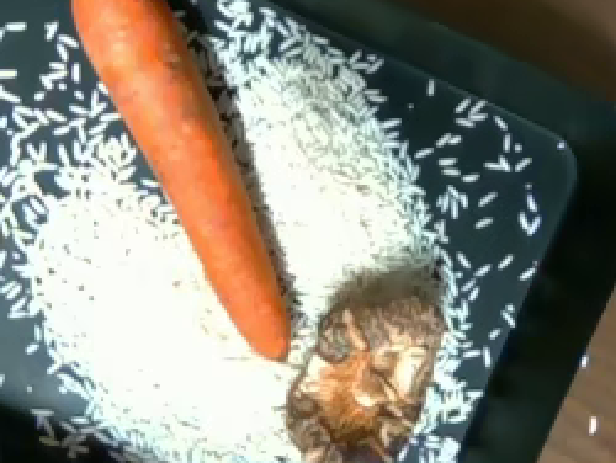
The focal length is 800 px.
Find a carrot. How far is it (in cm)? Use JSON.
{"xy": [126, 25], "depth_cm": 23.8}
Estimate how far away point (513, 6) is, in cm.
28.0
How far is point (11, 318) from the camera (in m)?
0.262
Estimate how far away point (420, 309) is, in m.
0.258
